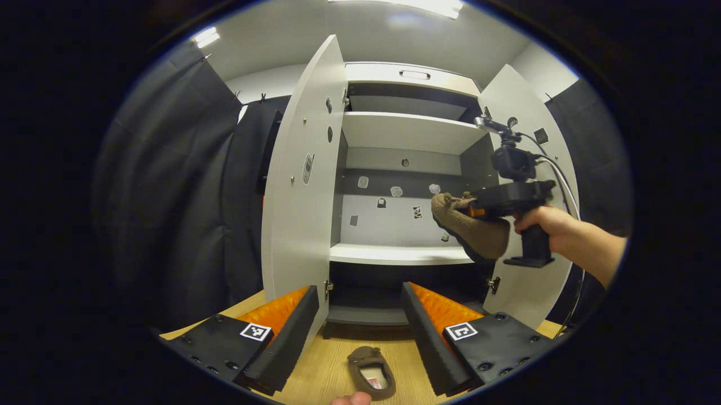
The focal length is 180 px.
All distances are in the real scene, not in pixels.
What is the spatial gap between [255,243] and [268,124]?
935 millimetres

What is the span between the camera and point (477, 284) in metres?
0.50

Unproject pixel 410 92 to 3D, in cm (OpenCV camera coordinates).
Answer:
(20.3, -50.8, 55.8)

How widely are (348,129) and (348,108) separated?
0.11 metres

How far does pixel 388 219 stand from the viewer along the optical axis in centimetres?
74.5

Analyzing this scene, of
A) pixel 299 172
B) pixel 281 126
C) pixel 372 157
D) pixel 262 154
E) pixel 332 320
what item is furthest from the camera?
pixel 262 154

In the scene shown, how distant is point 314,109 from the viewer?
0.28m

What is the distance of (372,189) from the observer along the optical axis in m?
0.76

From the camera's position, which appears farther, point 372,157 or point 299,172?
point 372,157

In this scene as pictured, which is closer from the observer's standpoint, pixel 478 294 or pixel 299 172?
pixel 299 172

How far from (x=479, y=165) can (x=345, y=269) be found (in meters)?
0.71

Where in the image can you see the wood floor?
(332, 365)

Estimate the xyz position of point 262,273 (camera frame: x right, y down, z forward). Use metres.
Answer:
(-0.116, 0.093, 0.179)

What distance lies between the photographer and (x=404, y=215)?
0.74 meters

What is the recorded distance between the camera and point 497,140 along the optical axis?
427 mm

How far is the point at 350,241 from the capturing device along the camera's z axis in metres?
0.74

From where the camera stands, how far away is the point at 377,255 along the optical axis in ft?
1.65

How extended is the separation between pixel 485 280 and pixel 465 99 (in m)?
0.79
